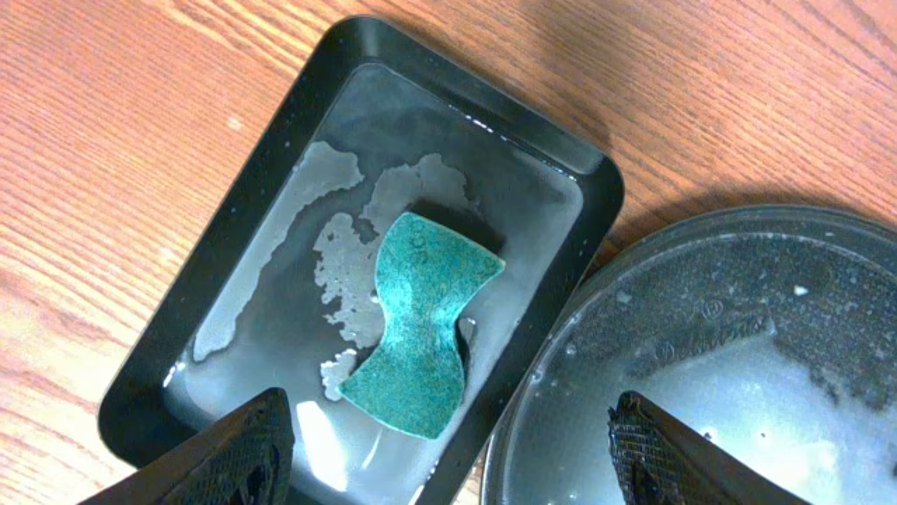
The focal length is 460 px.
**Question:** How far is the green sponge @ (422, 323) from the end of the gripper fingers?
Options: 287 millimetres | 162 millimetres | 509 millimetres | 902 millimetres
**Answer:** 162 millimetres

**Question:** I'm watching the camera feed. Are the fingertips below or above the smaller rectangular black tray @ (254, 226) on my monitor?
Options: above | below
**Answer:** below

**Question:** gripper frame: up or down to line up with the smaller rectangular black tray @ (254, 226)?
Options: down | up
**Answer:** down

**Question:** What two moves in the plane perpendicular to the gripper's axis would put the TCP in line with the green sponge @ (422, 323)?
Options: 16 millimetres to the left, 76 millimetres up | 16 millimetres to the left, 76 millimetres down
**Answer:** 16 millimetres to the left, 76 millimetres down

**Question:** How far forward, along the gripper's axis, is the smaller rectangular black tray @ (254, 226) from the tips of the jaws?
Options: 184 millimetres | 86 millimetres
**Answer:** 184 millimetres

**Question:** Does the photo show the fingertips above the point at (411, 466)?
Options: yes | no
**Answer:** yes

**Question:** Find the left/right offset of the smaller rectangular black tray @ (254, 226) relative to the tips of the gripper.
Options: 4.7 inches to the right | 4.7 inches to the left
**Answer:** 4.7 inches to the left

